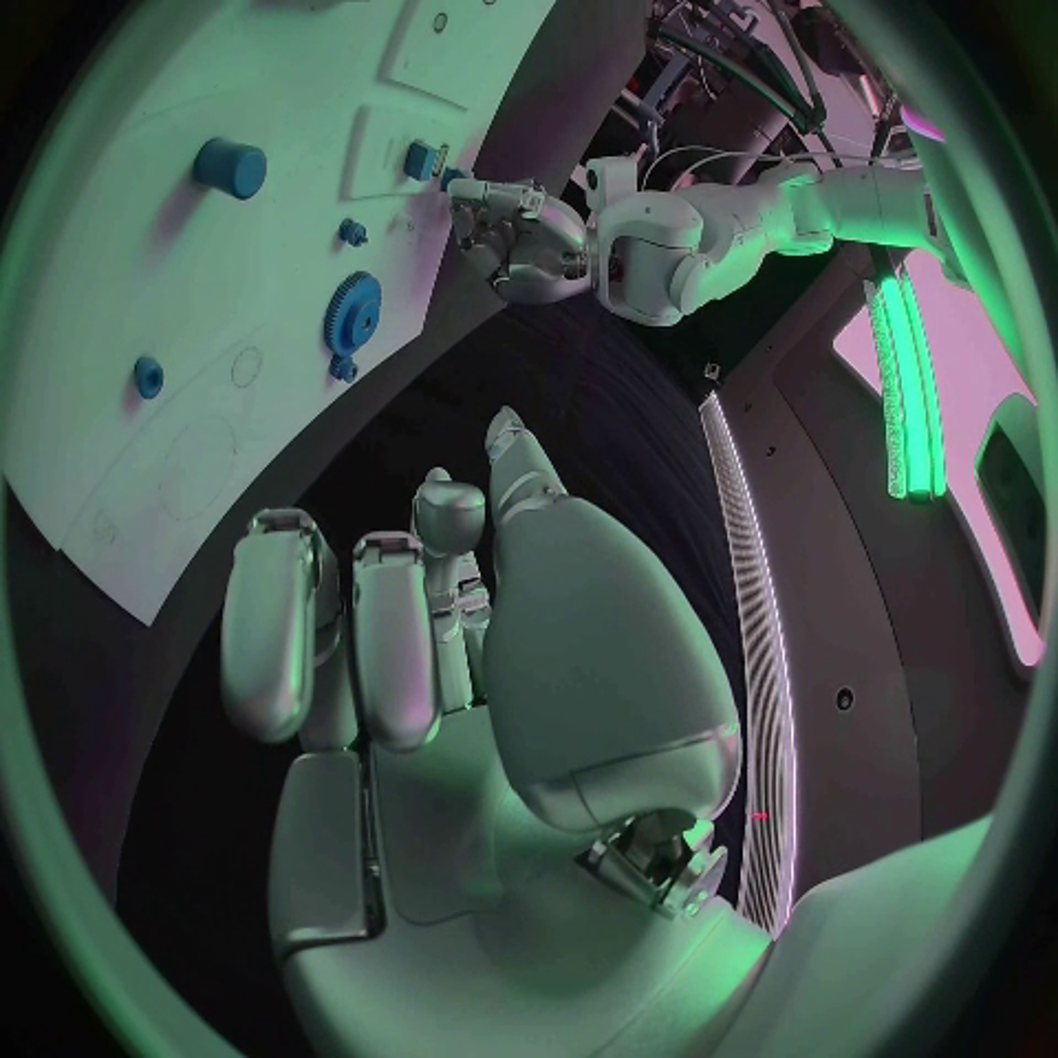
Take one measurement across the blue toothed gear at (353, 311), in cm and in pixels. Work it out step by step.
True size ~ 5.9 cm
Edges: (336, 356), (369, 274)
Apparent size = sqrt((369 - 336)**2 + (356 - 274)**2) = 88 px
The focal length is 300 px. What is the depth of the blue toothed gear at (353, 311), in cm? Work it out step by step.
Distance = focal length * true size / apparent size = 300 * 5.9 / 88 = 20.1 cm
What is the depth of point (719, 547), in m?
1.492
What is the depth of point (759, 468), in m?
1.679
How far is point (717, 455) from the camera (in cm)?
218.1
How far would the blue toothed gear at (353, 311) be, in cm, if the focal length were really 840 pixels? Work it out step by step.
Distance = focal length * true size / apparent size = 840 * 5.9 / 88 = 56.3 cm
